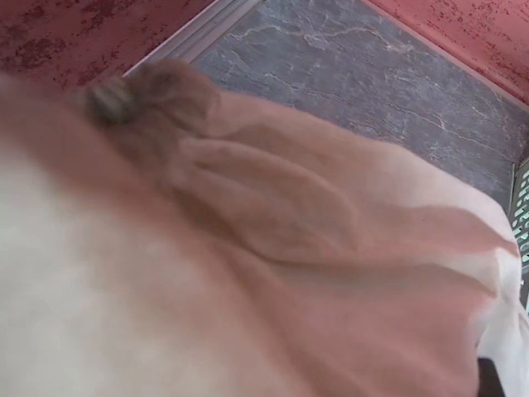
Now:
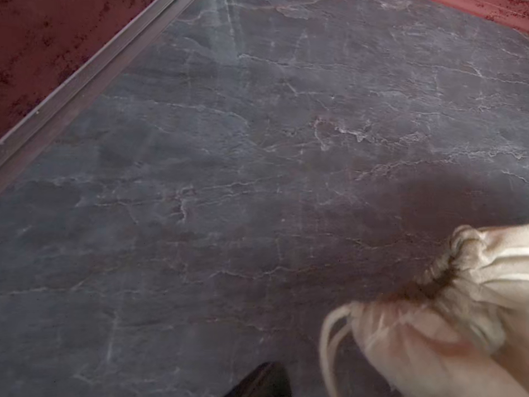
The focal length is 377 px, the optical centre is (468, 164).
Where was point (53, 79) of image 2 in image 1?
[142, 52]
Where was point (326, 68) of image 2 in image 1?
[324, 97]
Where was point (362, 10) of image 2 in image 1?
[370, 48]
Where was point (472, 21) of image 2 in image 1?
[458, 75]
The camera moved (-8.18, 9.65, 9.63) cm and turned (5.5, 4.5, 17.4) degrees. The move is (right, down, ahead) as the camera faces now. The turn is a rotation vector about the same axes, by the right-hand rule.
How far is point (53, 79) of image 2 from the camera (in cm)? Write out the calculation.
Match in image 1: (142, 52)
Lens distortion: small, but non-square pixels can throw off triangulation
Depth by eye: about 27.3 cm
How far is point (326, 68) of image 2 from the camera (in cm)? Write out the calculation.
Match in image 1: (324, 97)
Lens distortion: small, but non-square pixels can throw off triangulation
Depth by eye: about 30.3 cm
